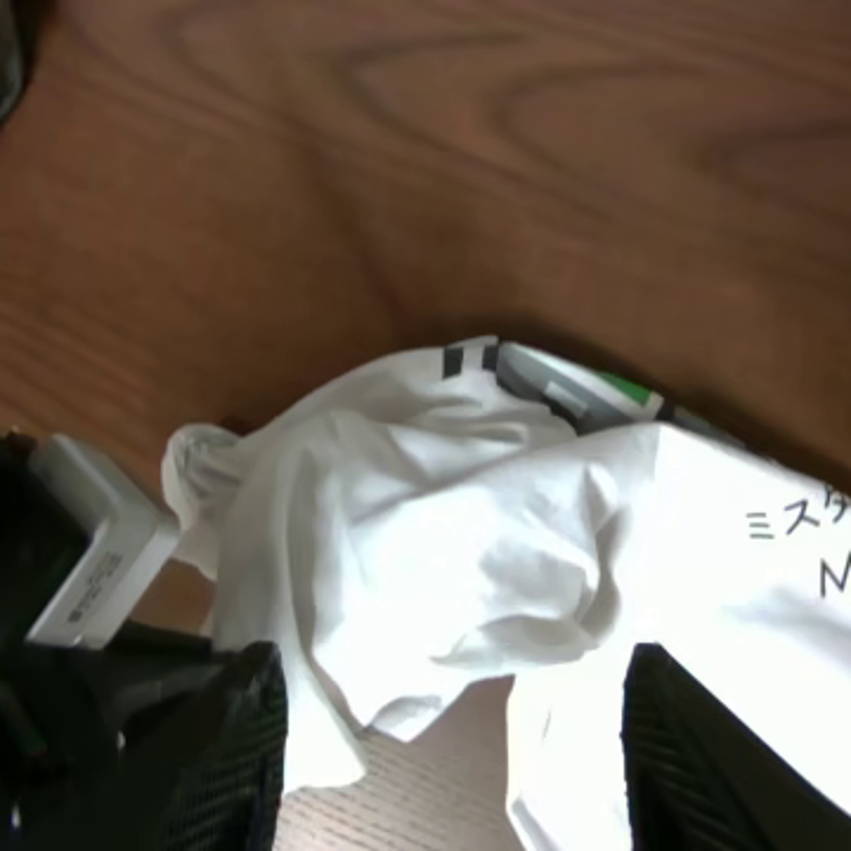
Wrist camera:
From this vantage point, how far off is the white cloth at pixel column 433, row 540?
266 mm or so.
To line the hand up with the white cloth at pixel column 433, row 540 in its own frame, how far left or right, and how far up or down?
The gripper should go 9 mm left and 76 mm down.
